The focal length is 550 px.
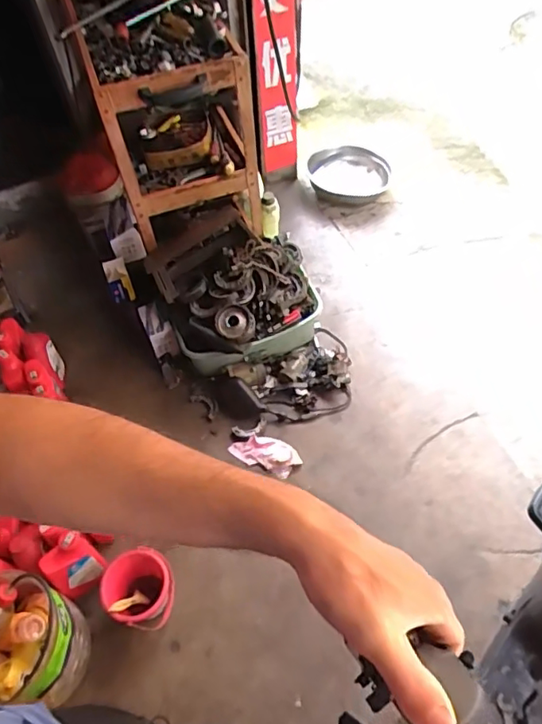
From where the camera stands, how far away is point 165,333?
1.684 meters

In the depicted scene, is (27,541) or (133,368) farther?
(133,368)

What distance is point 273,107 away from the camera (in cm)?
199.6

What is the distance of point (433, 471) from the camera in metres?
1.516

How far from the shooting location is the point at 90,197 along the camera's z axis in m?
1.979

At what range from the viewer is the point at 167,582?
1.311m

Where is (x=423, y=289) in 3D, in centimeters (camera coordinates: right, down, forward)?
(56.4, -27.0, 205.5)

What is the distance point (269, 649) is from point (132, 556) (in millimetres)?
400

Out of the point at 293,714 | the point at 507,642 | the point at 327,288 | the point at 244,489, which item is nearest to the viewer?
the point at 244,489

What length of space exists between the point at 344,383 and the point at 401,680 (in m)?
1.422

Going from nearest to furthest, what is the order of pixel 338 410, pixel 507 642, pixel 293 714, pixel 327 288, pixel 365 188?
pixel 507 642 → pixel 293 714 → pixel 338 410 → pixel 327 288 → pixel 365 188

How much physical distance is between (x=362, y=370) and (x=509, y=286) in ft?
2.391

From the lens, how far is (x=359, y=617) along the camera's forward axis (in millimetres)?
313

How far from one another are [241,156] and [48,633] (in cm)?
126.0

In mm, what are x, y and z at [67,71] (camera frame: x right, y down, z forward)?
(-675, -962, 1835)

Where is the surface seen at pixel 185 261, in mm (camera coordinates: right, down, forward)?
(-259, -305, 1681)

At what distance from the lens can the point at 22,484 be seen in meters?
0.365

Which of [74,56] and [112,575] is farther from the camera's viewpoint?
[74,56]

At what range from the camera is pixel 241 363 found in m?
1.692

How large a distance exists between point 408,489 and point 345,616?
48.82 inches

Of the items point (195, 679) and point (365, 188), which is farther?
point (365, 188)

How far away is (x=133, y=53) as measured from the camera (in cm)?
133.0

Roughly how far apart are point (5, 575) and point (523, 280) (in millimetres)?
1890
